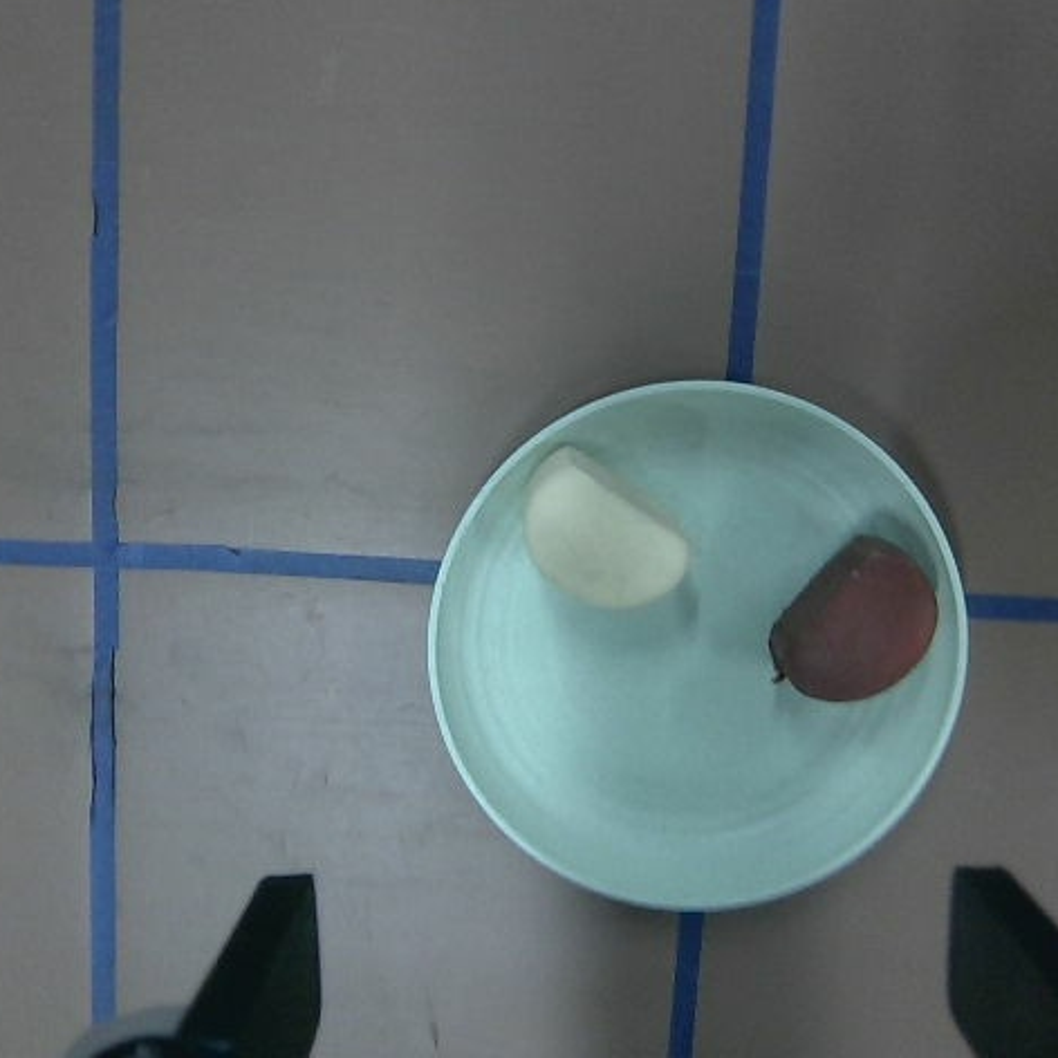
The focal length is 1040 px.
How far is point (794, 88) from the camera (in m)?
0.38
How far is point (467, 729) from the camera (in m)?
0.40
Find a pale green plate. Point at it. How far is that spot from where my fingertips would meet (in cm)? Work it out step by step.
Where the fingertips would meet: pixel (626, 895), depth ≈ 16.0 cm
Pale green plate: pixel (626, 743), depth ≈ 41.4 cm
Forward = object depth − fingertip depth = 41.4 − 16.0 = 25.4 cm
Right of the fingertips ≈ 1.9 cm
Down from the fingertips ≈ 3.1 cm
Total distance = √(forward² + right² + down²) = √(25.4² + 1.9² + 3.1²) = 25.7 cm
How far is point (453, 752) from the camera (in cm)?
39.0
